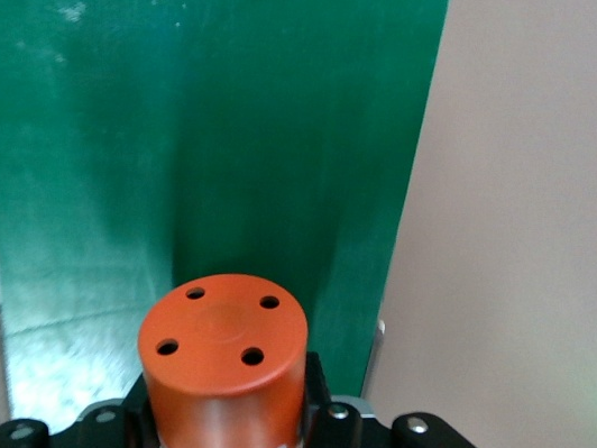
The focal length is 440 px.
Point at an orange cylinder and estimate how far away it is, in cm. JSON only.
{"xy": [222, 341], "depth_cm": 11.0}
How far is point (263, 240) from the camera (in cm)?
16.0
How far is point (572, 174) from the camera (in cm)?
25.7
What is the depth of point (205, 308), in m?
0.121
